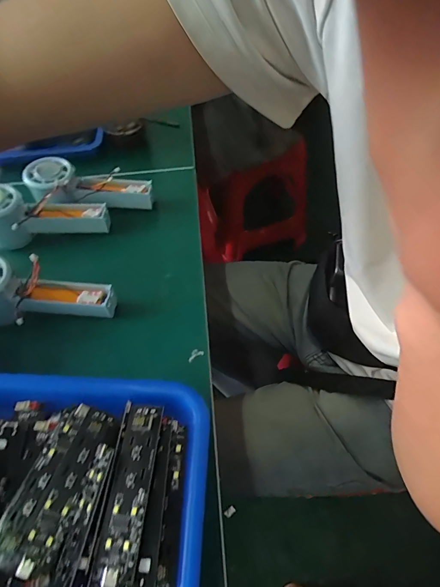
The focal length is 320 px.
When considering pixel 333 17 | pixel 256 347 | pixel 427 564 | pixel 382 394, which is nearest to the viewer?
pixel 333 17

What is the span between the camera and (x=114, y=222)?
1.392ft

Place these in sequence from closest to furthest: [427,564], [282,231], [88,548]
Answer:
[88,548], [427,564], [282,231]

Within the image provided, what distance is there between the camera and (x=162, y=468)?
0.695ft

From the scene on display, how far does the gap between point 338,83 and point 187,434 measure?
0.238 metres

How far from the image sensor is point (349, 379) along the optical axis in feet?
1.397

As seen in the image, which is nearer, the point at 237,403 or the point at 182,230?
the point at 182,230

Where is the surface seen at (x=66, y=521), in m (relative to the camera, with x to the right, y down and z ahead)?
(-0.094, 0.140, 0.199)

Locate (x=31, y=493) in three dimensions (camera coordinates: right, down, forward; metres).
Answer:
(-0.117, 0.125, 0.202)

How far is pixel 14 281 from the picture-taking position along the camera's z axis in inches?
12.84

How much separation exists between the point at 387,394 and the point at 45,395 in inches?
14.43

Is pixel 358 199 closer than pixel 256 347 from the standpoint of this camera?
Yes

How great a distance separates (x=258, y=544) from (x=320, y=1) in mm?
1042

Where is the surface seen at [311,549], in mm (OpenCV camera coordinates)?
(234, 651, 824)

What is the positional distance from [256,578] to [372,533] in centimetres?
31.3

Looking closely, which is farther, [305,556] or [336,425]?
[305,556]

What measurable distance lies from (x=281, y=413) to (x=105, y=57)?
0.432 metres

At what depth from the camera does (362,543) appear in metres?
0.816

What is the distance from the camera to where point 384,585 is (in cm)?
76.6

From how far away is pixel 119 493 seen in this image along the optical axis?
0.643ft

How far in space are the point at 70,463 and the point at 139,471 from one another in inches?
1.94

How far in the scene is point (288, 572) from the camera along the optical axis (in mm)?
797

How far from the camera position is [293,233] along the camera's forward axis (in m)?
1.270
